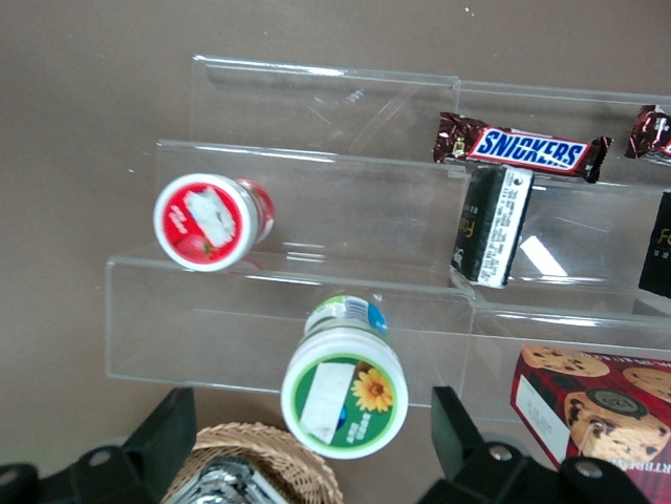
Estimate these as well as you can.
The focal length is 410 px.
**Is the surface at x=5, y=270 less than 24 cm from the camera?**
nope

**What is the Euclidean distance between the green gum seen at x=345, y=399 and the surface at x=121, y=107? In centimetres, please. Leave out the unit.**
36

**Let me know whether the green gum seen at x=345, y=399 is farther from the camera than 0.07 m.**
yep

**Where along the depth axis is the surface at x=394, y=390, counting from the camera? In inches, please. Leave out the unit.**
7

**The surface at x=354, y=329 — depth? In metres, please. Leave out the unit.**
0.19

